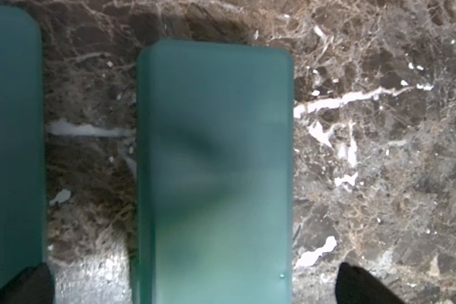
The in-plane displacement between the gripper axis and the green case at pixel (215, 91) amounts to 1 cm to the right and 4 cm up.
Along where the gripper points, the separation between its tips and the green case at pixel (215, 91) is 5 cm.
